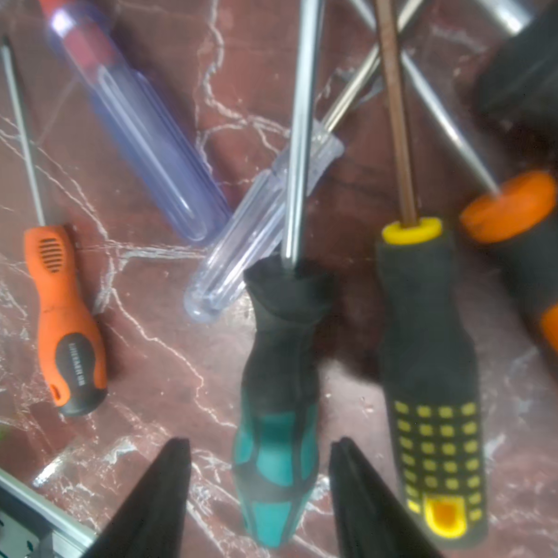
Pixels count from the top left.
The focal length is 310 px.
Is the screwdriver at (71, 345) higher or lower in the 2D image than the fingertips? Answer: In the 2D image, the screwdriver at (71, 345) appears higher than the fingertips.
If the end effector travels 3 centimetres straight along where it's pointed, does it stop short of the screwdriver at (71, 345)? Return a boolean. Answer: True
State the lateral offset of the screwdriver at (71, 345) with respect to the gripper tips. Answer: With respect to the gripper tips, the lateral displacement of the screwdriver at (71, 345) is 8.5 centimetres to the left.
